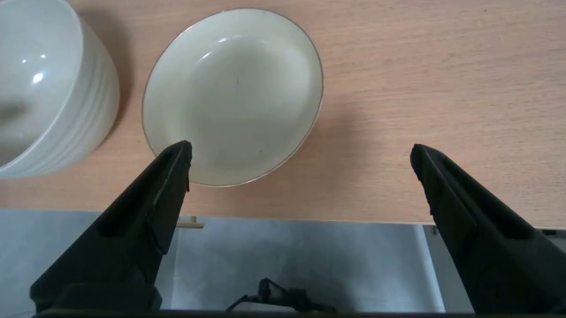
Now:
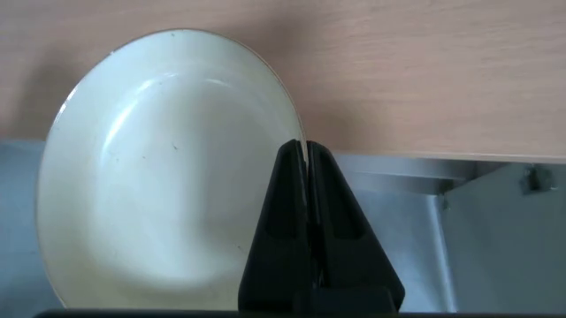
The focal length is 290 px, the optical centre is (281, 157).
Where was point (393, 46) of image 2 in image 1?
[415, 100]
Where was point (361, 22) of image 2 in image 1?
[376, 72]
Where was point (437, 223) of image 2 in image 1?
[429, 246]
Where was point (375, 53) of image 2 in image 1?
[396, 107]
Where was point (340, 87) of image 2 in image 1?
[361, 146]
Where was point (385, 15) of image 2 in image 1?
[401, 65]
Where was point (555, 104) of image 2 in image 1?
out of view
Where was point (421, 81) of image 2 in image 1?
[452, 140]
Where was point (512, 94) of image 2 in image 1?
[555, 155]
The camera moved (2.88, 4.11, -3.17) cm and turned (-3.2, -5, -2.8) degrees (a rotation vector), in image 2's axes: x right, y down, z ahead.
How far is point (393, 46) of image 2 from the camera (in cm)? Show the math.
In image 1: (415, 100)
Lens distortion: small
With the camera's turn undone = (415, 100) rotated by (3.2, 5, 2.8) degrees = (452, 88)
Parallax in x = 452 − 393 = 59 px
Pixels from centre = 452 − 281 = 171 px
Depth = (focal length × move right − pixels from centre × move ahead) ÷ parallax = (290 × 2.88 − 171 × (-3.17)) ÷ 59 = (835.2 − (-542.07)) ÷ 59 = 1377.27 ÷ 59 = 23.3 cm
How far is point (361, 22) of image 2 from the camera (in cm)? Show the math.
In image 1: (376, 72)
Lens distortion: small
With the camera's turn undone = (376, 72) rotated by (3.2, 5, 2.8) degrees = (412, 56)
Parallax in x = 412 − 361 = 51 px
Pixels from centre = 412 − 281 = 131 px
Depth = (focal length × move right − pixels from centre × move ahead) ÷ parallax = (290 × 2.88 − 131 × (-3.17)) ÷ 51 = (835.2 − (-415.27)) ÷ 51 = 1250.47 ÷ 51 = 24.5 cm
